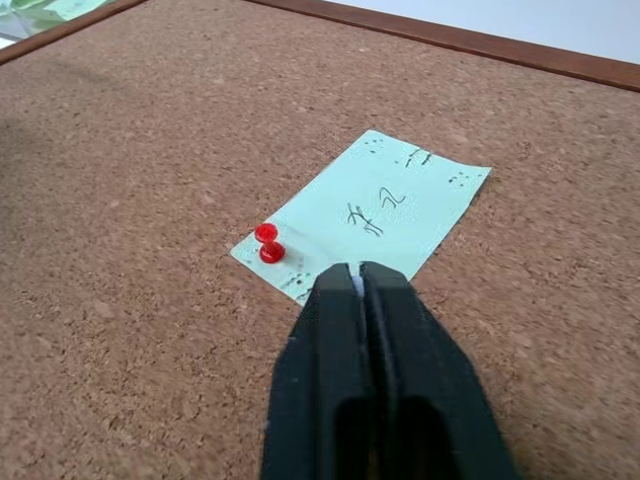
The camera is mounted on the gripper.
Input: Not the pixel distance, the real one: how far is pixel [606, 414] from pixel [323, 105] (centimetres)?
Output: 14.2 cm.
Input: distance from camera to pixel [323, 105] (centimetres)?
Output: 17.2 cm.
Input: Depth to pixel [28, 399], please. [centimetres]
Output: 10.1 cm.
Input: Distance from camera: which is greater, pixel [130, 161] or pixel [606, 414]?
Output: Pixel [130, 161].
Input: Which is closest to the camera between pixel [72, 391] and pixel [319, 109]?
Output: Pixel [72, 391].
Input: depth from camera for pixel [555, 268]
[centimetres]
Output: 11.1 cm.
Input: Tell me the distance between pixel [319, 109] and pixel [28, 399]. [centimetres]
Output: 14.0 cm.
